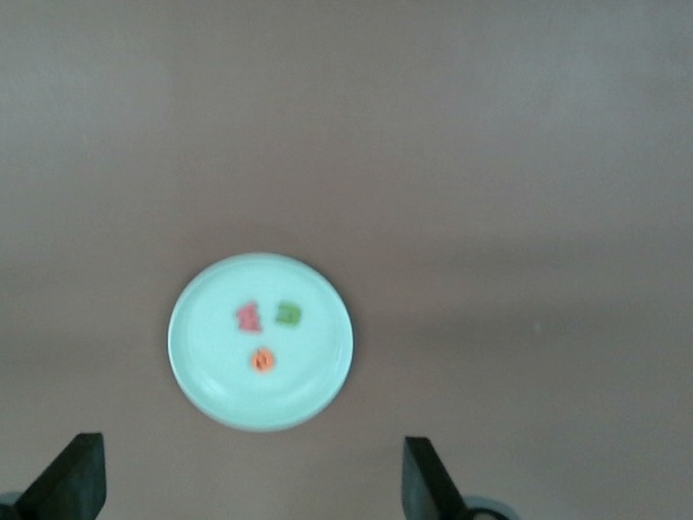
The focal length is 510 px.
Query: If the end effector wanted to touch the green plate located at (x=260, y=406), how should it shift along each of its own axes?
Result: 0.022 m to the left, then 0.152 m down, then 0.404 m forward
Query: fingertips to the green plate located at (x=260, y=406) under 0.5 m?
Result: yes
